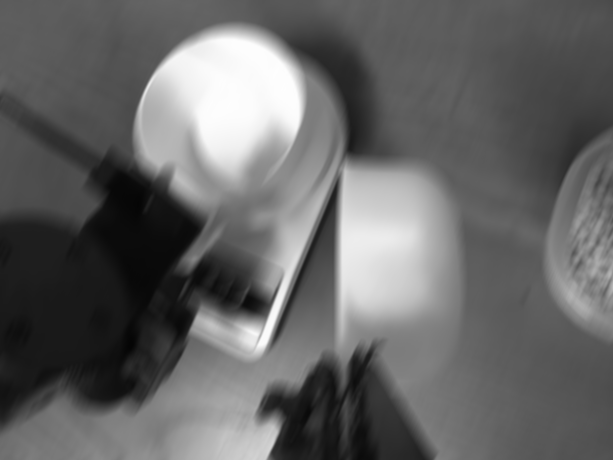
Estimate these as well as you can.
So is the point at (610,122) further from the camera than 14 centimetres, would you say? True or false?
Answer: true
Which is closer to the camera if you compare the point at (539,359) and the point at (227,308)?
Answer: the point at (539,359)
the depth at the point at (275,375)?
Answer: 35.3 centimetres
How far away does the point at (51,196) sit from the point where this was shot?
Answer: 44.5 centimetres
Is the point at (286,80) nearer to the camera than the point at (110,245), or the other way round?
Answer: the point at (110,245)
